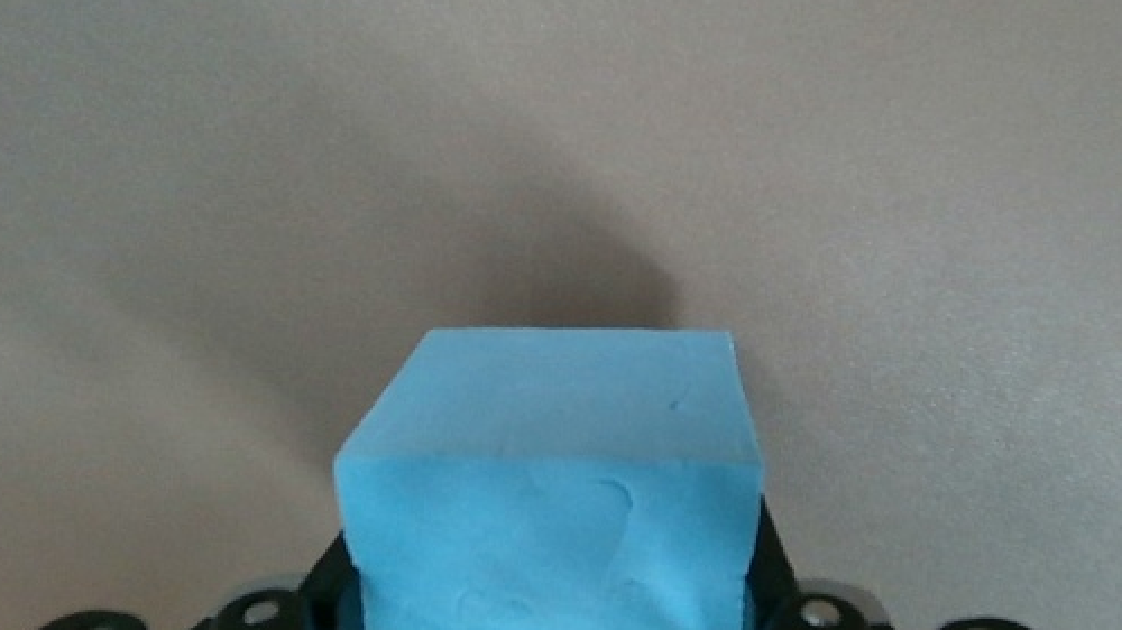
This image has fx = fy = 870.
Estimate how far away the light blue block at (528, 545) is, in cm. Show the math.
Real size ~ 5.7 cm
Endpoints: (348, 545), (752, 545)
Size in pixels = 752 - 348 = 404 px
Depth = focal length * real size / size in pixels = 870 * 5.7 / 404 = 12.3 cm
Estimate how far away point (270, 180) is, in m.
0.191
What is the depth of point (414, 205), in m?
0.192
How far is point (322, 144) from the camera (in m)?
0.189
